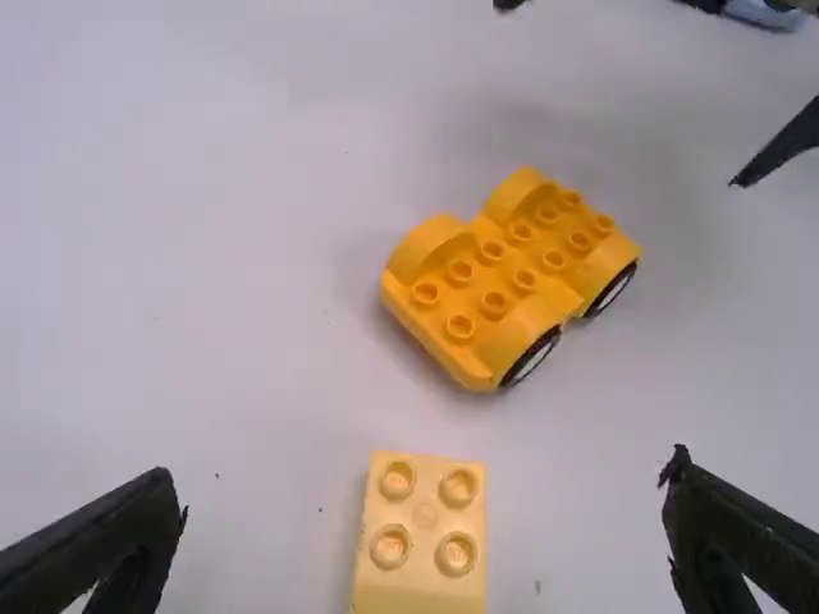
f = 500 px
I want to know the distance between the gripper fingertips and the pale yellow brick at (422, 518). Tell me briefly. -> The distance from the fingertips to the pale yellow brick at (422, 518) is 3.5cm.
